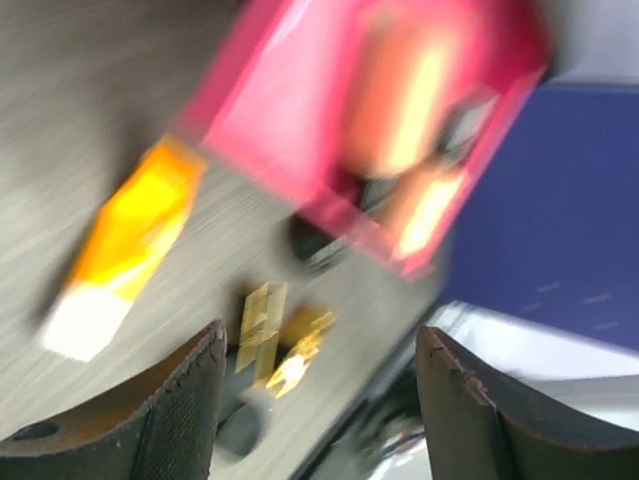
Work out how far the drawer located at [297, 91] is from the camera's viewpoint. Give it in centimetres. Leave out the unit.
20.5
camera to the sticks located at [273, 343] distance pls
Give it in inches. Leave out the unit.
16.6
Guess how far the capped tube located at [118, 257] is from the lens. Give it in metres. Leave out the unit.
0.274
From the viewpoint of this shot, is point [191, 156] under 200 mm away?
No.
